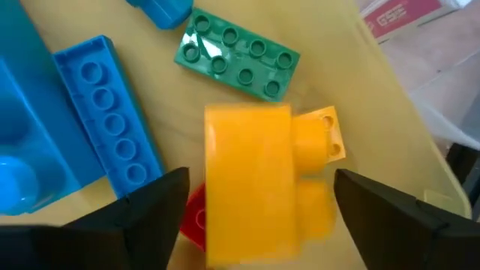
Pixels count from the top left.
Question: Depth reading at the yellow brick?
[1] 0.10 metres
[2] 0.25 metres
[3] 0.06 metres
[4] 0.16 metres
Answer: 1

